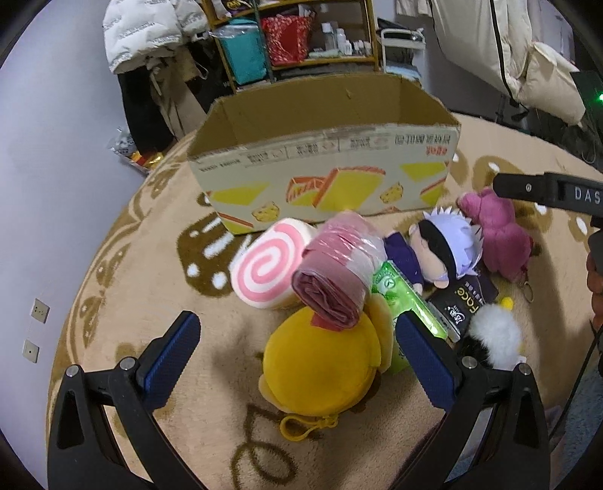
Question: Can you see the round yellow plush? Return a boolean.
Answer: True

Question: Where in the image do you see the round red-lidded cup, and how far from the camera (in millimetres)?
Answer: Not visible.

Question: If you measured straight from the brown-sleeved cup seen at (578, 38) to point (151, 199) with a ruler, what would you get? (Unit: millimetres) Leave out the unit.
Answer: Can't see any brown-sleeved cup.

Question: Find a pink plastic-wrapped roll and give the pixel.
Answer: (339, 279)

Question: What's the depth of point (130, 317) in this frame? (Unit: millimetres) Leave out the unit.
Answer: 219

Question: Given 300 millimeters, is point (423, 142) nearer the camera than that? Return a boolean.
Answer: True

